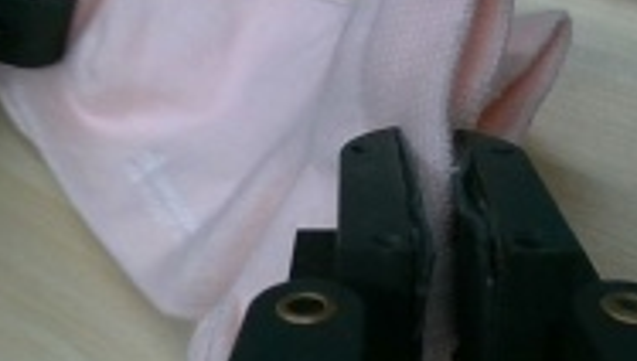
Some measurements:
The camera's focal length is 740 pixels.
Ranking point (148, 15) and point (577, 301) by distance from the camera, which comes out farther? Answer in a sentence. -> In terms of distance to the camera, between point (148, 15) and point (577, 301) the larger belongs to point (148, 15).
I need to know: is point (294, 287) over 20 cm from the camera? -> no
Work out how far point (427, 243) is from the camera's viewpoint. In cm, please. Answer in a sentence. -> Point (427, 243) is at a depth of 8.9 cm.
From this vantage point, how far off is point (393, 202)? In cm, please. Answer in a sentence. -> In camera coordinates, point (393, 202) has a depth of 8.4 cm.
What's the range from the camera to point (635, 199)? In cm, please. Answer in a sentence. -> Point (635, 199) sits 14.8 cm from the camera.
What distance separates point (482, 100) from the camera? In cm, please. Answer in a sentence. -> The depth of point (482, 100) is 10.7 cm.
